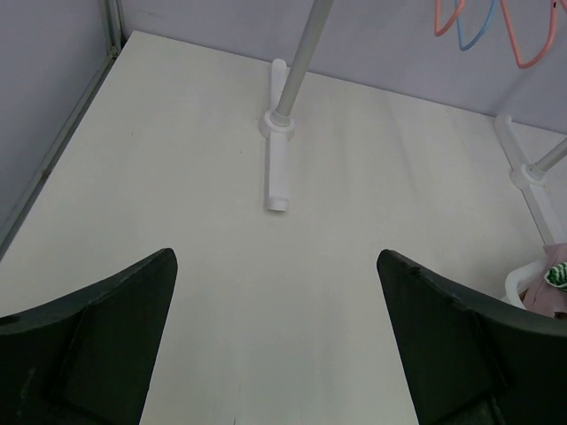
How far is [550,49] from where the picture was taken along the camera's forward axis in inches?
27.09

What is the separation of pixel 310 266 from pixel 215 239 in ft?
0.44

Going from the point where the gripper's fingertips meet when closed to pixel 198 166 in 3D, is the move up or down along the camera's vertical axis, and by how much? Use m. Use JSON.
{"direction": "up", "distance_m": 0.095}

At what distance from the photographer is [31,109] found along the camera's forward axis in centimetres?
47.1

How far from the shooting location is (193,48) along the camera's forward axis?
27.40 inches

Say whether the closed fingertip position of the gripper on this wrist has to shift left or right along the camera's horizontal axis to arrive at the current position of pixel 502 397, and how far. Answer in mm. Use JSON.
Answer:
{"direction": "right", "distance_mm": 46}

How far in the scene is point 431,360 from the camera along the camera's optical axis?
0.10 meters

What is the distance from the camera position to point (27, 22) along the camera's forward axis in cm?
43.4

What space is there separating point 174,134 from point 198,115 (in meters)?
0.06

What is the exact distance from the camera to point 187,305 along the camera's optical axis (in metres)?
0.41

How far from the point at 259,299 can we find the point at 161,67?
0.48 metres

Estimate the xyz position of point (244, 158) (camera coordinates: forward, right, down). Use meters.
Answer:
(0.559, -0.066, -0.093)

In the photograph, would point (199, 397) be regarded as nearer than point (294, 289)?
Yes

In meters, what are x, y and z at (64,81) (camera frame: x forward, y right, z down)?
(0.540, -0.349, -0.212)

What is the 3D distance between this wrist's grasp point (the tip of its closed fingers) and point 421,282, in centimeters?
6.1

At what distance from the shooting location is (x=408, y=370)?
4.64 inches

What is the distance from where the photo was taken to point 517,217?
2.084 feet

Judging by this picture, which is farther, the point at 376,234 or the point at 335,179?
the point at 335,179

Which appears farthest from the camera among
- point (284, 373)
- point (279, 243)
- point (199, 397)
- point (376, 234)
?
point (376, 234)

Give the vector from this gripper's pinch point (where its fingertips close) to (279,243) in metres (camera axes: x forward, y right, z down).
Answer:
(0.334, -0.006, 0.020)

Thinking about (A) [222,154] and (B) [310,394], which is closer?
(B) [310,394]

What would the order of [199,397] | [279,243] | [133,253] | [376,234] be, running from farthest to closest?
[376,234]
[279,243]
[133,253]
[199,397]

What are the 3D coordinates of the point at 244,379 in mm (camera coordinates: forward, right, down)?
(376, -44, 179)

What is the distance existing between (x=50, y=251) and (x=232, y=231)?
0.22 metres

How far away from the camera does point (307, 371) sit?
1.298ft

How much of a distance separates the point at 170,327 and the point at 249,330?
90mm

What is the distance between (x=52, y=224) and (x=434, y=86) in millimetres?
770
